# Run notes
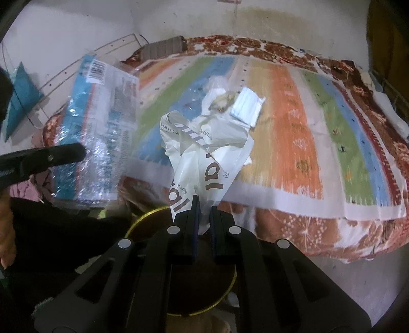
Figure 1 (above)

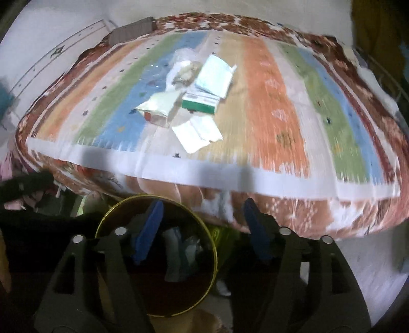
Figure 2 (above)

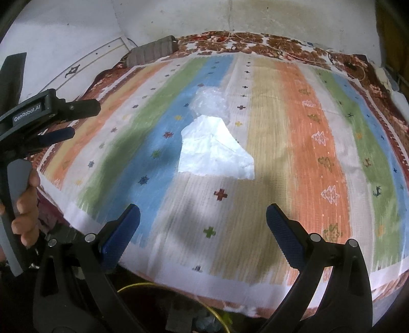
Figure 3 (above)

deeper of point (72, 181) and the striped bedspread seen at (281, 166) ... Point (72, 181)
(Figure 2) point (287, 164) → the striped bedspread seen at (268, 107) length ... 14.4 cm
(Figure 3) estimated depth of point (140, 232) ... 21.1 cm
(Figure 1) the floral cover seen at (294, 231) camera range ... 24.7 cm
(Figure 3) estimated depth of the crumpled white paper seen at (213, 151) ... 27.7 cm
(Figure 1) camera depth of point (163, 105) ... 49.1 cm
